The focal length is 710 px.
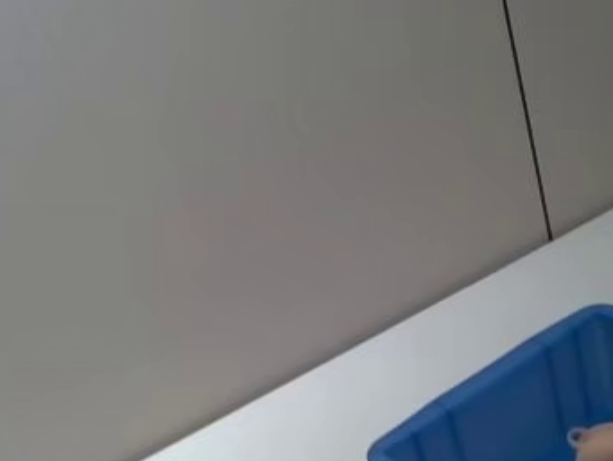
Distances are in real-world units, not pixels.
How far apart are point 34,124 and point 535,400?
35.8 cm

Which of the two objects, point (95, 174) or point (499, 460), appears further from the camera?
point (95, 174)

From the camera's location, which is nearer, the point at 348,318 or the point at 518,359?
the point at 518,359

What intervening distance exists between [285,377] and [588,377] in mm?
258

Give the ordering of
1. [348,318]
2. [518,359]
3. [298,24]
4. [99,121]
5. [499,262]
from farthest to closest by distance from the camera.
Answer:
[499,262]
[348,318]
[298,24]
[99,121]
[518,359]

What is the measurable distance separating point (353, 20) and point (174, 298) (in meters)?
0.25

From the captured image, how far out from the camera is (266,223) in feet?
1.81

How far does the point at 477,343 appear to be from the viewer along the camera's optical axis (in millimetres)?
540

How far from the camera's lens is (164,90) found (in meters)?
0.51

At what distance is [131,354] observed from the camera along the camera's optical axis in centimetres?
52.6

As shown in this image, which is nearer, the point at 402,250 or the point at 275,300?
the point at 275,300

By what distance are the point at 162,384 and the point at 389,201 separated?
0.23 m

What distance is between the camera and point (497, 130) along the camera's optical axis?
2.041 feet

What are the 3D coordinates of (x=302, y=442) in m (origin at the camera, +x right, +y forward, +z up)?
(-0.003, 0.493, -0.150)

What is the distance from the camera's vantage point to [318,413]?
0.52m

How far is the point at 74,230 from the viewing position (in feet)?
1.63

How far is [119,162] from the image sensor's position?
19.74 inches

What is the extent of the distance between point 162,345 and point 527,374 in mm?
277

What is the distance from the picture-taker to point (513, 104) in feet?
2.05

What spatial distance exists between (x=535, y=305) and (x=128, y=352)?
32.2cm

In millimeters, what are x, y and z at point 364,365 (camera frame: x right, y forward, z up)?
(47, 563, -109)

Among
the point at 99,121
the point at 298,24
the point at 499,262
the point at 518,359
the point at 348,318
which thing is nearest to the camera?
the point at 518,359

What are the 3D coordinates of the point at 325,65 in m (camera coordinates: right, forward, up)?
(0.015, 0.549, 0.124)
